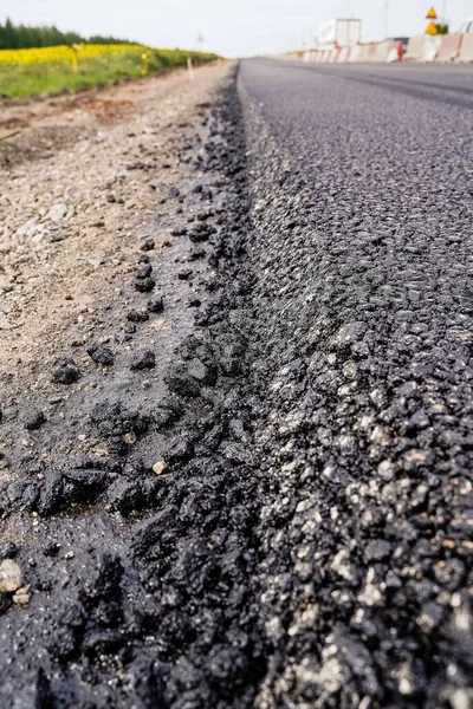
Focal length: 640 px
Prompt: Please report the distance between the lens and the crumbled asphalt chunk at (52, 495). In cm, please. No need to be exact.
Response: 50cm

